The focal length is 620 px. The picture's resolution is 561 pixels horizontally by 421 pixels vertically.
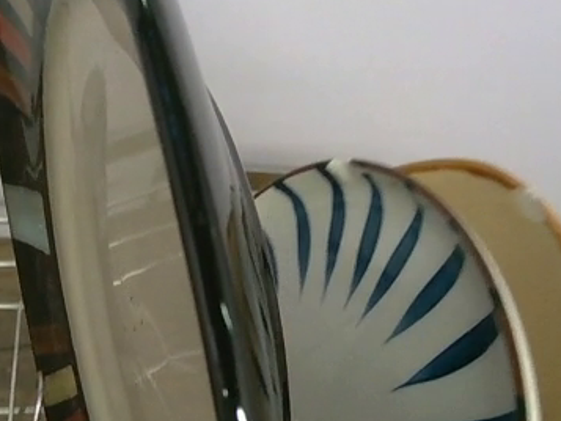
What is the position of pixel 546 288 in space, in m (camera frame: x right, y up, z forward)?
(0.073, -0.022, 0.170)

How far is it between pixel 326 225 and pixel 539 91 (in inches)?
9.10

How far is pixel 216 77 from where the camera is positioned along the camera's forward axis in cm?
33.2

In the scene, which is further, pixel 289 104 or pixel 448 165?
pixel 289 104

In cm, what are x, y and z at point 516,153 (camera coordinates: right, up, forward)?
(16.3, 3.9, 43.7)

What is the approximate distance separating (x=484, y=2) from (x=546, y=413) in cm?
24.6

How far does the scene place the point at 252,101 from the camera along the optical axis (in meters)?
0.35

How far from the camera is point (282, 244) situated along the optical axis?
25.5 centimetres

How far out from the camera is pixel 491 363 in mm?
159

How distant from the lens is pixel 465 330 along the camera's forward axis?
0.17 m

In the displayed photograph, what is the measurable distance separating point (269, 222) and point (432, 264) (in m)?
0.09

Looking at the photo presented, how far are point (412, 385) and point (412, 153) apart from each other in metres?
0.25

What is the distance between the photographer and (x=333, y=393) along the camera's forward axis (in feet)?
0.70

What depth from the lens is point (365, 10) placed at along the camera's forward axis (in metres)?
0.33

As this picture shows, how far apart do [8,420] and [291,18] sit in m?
0.25

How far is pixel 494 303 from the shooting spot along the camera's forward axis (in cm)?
16.1

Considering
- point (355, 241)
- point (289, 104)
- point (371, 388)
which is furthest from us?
point (289, 104)

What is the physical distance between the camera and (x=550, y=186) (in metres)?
0.47

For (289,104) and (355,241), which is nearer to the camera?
(355,241)

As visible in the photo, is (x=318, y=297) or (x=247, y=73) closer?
(x=318, y=297)

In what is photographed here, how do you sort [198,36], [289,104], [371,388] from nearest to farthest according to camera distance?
[371,388], [198,36], [289,104]

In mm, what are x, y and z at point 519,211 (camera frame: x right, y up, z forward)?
(71, -1, 187)

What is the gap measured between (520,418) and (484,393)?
1.4cm
